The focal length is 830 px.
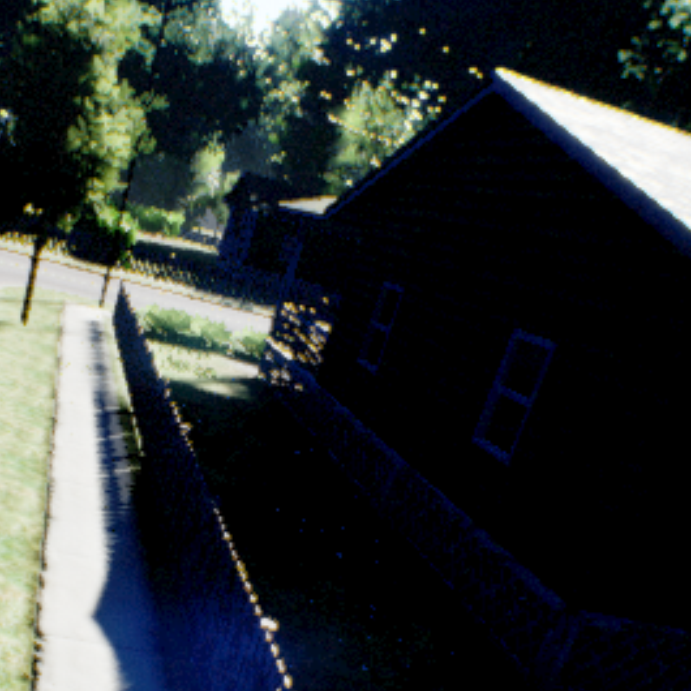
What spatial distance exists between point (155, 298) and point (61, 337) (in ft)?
45.5

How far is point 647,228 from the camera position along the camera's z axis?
989cm

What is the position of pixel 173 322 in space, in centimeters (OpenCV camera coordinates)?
(-515, -58, 2419)

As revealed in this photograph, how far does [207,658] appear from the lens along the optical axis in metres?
6.82

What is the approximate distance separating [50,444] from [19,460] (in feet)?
3.51

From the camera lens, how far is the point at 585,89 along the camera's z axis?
67.9m

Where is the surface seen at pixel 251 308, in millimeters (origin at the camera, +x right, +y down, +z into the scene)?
(-4673, -1471, 39459)

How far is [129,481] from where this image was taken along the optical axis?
447 inches

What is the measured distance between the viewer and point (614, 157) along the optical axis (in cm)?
1024

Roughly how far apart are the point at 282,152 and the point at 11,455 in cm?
7579

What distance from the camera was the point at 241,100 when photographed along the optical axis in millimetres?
58638

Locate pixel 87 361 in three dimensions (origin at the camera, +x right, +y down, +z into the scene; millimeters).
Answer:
(-5853, 389, 18146)

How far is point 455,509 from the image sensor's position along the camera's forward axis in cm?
1152

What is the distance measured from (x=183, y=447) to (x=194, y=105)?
169ft

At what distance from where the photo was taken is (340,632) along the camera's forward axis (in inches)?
355

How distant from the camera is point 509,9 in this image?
7362 centimetres
